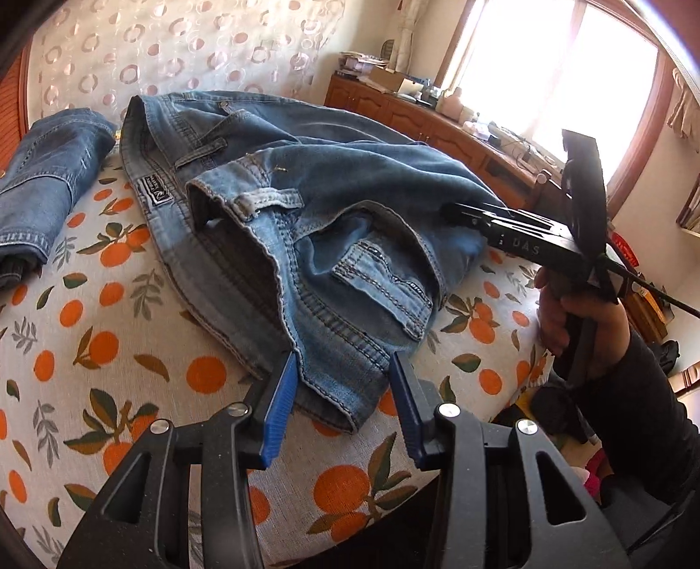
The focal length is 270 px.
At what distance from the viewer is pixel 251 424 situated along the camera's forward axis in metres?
0.07

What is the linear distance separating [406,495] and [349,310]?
9.2cm

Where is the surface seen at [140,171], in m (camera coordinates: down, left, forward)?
(-0.113, 0.188, 0.178)

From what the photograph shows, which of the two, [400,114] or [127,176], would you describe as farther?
[400,114]

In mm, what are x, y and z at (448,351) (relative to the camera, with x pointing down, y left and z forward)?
(36, -65, 154)

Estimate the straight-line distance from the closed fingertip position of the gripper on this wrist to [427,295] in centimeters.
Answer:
6.1

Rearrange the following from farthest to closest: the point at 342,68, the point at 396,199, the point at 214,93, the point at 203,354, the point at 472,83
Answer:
1. the point at 342,68
2. the point at 472,83
3. the point at 214,93
4. the point at 396,199
5. the point at 203,354

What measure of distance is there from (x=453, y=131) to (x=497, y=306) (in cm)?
128.0

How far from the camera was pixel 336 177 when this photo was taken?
16.1 centimetres

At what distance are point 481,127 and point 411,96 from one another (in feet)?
1.75

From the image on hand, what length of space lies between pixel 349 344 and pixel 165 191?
18.5 cm

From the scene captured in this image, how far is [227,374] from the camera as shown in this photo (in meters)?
0.11

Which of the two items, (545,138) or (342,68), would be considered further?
(342,68)

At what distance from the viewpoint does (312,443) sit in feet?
0.33

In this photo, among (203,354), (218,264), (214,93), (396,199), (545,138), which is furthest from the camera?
(545,138)

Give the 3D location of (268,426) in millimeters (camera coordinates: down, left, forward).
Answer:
(40, 22, 70)

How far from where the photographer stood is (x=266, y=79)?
1356 mm

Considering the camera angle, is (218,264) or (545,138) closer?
(218,264)

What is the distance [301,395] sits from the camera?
0.11 meters

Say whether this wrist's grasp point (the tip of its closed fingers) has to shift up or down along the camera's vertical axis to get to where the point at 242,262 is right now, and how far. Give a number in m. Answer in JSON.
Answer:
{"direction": "up", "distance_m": 0.052}

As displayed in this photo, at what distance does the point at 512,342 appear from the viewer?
17.3 centimetres

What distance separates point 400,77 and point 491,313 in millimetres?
1691

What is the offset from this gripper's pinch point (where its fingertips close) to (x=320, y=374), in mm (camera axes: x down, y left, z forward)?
(1, 9, -17)

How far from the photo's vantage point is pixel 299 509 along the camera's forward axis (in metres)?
0.08

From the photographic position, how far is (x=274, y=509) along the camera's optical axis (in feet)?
0.26

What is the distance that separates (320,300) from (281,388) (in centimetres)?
4.9

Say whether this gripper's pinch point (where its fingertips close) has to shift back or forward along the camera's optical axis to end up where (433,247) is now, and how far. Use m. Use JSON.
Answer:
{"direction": "forward", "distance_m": 0.036}
